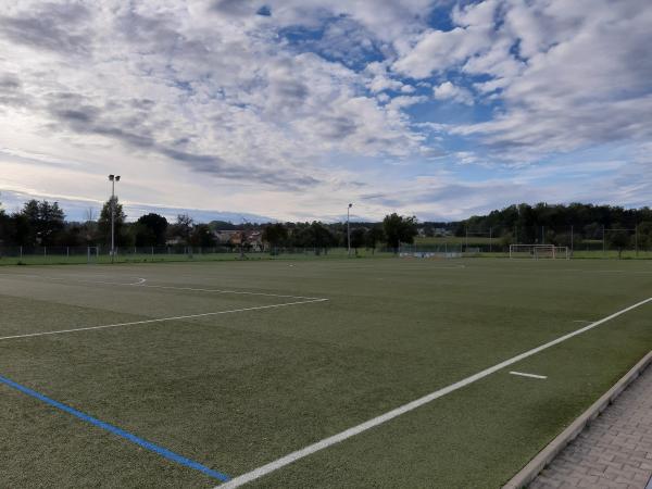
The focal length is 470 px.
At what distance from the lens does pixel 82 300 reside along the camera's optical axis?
49.8ft

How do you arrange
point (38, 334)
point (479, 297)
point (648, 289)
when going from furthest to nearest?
point (648, 289)
point (479, 297)
point (38, 334)

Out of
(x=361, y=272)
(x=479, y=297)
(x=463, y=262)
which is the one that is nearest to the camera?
(x=479, y=297)

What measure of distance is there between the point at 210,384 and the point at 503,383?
3.83m

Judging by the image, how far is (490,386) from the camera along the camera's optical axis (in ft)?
19.8

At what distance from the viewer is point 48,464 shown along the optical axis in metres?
3.80

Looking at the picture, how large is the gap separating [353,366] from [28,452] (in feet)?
13.7

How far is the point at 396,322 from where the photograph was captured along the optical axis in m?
11.1

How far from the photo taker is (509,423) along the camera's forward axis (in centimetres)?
475

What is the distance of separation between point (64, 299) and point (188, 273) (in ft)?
50.3

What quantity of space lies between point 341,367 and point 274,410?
1978 mm

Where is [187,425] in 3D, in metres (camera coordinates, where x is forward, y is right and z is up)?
(4.66, -1.37, -1.79)

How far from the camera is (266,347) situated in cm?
833

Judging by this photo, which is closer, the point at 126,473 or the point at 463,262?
the point at 126,473

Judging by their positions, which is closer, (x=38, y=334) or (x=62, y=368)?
(x=62, y=368)

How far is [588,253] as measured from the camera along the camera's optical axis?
70312 millimetres

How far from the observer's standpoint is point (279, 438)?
4344mm

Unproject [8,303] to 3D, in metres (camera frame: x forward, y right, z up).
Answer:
(14.34, -9.68, -1.80)

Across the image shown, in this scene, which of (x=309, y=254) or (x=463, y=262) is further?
(x=309, y=254)

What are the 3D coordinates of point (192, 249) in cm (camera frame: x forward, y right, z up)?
(6919, -1955, -72)

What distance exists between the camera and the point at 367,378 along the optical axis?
20.9 ft

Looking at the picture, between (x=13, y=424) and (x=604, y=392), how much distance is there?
663cm

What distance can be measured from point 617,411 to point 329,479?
3579 millimetres
